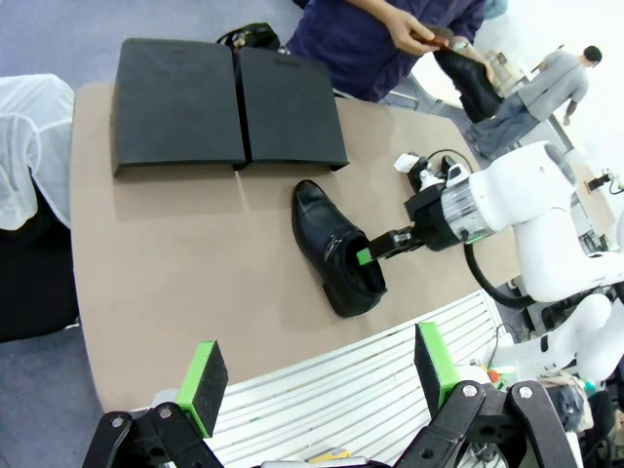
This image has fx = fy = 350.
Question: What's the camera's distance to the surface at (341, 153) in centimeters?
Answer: 70.0 cm

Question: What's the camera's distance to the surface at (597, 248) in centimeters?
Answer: 204.9 cm

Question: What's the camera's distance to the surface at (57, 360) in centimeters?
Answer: 102.8 cm

